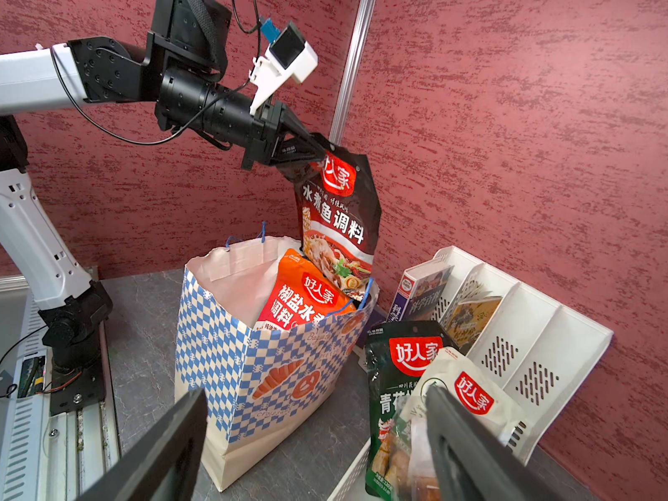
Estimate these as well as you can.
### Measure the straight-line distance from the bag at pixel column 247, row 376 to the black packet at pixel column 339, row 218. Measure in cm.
23.3 cm

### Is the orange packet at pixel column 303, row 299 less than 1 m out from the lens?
yes

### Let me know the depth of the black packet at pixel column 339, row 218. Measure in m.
0.420 m

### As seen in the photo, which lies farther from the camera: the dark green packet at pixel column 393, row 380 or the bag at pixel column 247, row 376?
the dark green packet

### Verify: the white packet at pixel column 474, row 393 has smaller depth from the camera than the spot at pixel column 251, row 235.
yes

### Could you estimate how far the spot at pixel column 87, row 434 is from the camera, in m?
0.409 m

